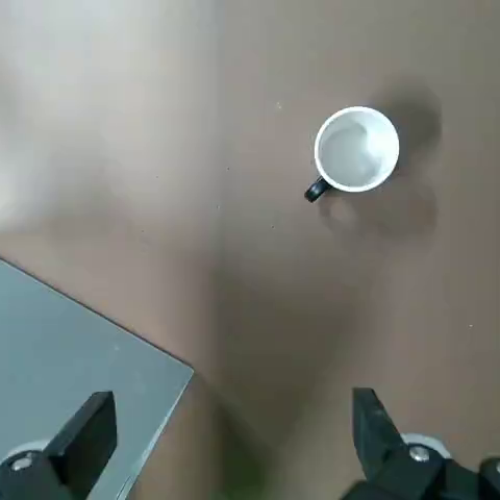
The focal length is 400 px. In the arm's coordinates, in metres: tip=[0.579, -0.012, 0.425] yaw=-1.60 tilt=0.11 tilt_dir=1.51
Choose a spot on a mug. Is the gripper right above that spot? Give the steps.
Mug: at (356, 145)
Spot straight below the gripper: (287, 257)
Offset right in the image ≈ 0.094 m
Offset up in the image ≈ 0.151 m
Image right, in the arm's axes = (cos(yaw), sin(yaw)) = (cos(-1.60), sin(-1.60)) = (-0.029, -1.000)
Image up, in the arm's axes = (-sin(yaw), cos(yaw)) = (1.000, -0.029)
Move = offset right × image right + offset up × image up = 0.094 × (-0.029, -1.000) + 0.151 × (1.000, -0.029) = (0.148, -0.098) m
Goal = tip + move = (0.579, -0.012) + (0.148, -0.098) = (0.727, -0.110) m
Distance to move = √(0.148² + (-0.098)²) = 0.178 m
Lined up (within 0.02 m)? 0.178 ≥ 0.02, so no
